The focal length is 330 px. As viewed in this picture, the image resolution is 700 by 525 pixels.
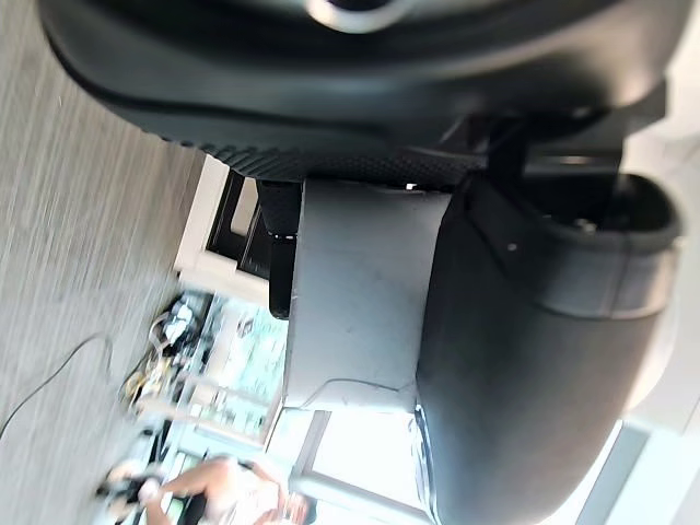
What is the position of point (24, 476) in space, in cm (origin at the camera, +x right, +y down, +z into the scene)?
(-119.0, 69.0, 107.0)

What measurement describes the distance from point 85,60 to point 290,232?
0.081 m

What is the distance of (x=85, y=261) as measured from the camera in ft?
3.407

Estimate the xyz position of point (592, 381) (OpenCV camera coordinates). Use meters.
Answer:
(0.032, 0.015, 0.046)

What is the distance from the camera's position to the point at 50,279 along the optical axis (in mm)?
927

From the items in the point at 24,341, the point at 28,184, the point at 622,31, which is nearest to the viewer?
the point at 622,31

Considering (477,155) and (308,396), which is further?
(308,396)

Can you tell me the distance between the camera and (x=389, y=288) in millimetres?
78

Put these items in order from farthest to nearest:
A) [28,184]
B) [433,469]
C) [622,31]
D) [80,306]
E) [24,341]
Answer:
1. [80,306]
2. [24,341]
3. [28,184]
4. [433,469]
5. [622,31]

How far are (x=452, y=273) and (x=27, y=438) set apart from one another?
1.598 metres

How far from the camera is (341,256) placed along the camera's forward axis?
8.0 cm

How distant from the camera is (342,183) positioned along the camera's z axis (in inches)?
3.27

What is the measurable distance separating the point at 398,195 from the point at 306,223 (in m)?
0.024

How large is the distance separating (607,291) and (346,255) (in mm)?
53

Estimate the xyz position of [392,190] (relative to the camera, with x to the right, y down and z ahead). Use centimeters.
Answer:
(0.6, -2.2, 8.3)

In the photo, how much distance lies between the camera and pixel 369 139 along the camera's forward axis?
1.97 inches

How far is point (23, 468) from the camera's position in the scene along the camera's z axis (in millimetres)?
1056

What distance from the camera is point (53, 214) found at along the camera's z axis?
864mm

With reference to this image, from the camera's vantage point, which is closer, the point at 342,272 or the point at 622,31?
the point at 622,31

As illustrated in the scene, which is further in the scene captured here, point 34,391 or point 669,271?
point 34,391

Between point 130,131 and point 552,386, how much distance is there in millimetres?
1335

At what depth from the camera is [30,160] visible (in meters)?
0.749

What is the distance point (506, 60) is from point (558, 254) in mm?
24
